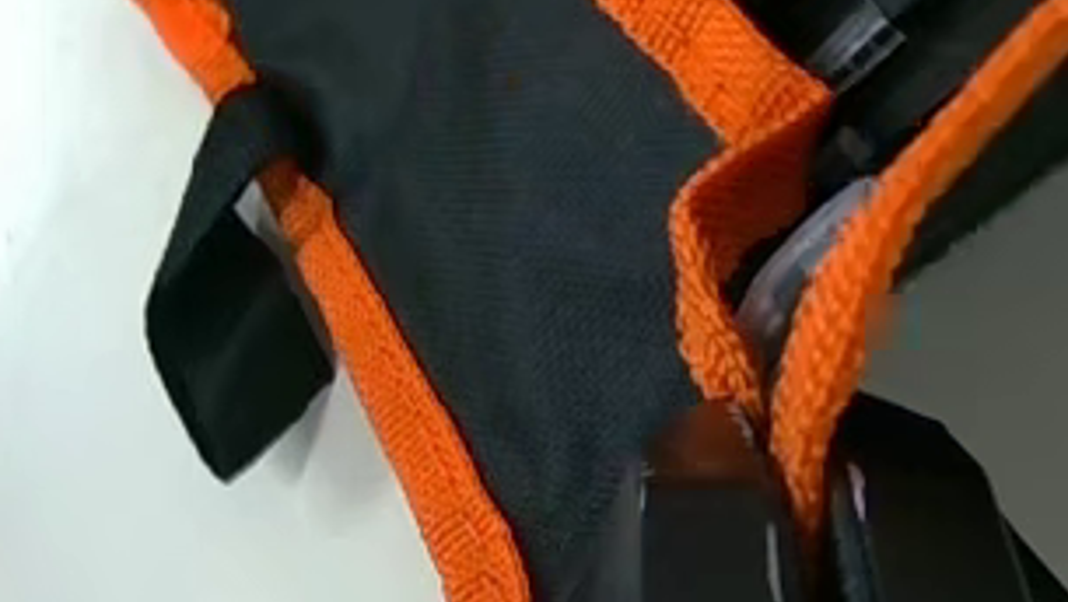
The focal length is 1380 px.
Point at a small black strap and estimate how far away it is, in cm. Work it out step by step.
Position in the image: (232, 330)
Opposite edges: (211, 115), (252, 459)
Span in the image = √((252 - 211)² + (459 - 115)²) = 346 px
Real span ≈ 4.6 cm
Depth = focal length × real span / span in the image = 1380 × 4.6 / 346 = 18.3 cm
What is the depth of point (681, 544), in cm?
7.1
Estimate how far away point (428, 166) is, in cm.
15.5
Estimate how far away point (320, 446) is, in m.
0.20
